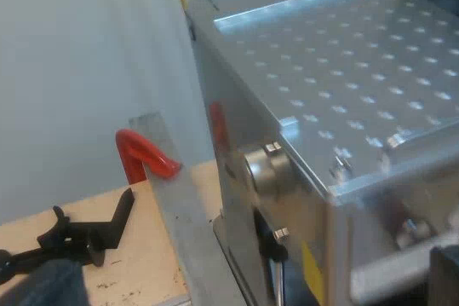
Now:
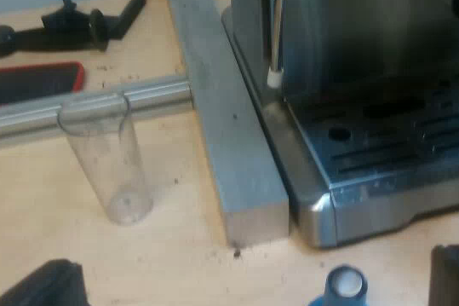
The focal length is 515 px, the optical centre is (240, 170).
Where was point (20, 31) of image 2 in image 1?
[17, 254]
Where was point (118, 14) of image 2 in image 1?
[110, 220]
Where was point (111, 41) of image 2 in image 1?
[106, 251]
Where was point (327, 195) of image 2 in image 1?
out of view
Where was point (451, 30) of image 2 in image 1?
hidden
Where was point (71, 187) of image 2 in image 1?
out of view
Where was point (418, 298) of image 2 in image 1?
out of view
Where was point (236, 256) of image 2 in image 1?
out of view
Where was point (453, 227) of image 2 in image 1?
out of view
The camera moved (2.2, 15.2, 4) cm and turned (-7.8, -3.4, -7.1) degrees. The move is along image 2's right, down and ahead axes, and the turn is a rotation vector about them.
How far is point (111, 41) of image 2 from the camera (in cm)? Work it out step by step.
In image 1: (106, 251)
Lens distortion: small
Without the rotation = (106, 251) rotated by (7.8, 3.4, 7.1) degrees = (135, 165)
Shift in y = 165 − 41 = 124 px
Pixels from centre = 165 − 170 = -5 px
Depth = (focal length × move down − pixels from centre × move ahead) / shift = (515 × 15.2 − (-5) × 4) / 124 = (7828 − (-20)) / 124 = 7848 / 124 = 63.3 cm
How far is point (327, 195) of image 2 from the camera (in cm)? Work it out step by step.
In image 1: out of view, so can't triangulate
Depth ≈ 38.2 cm
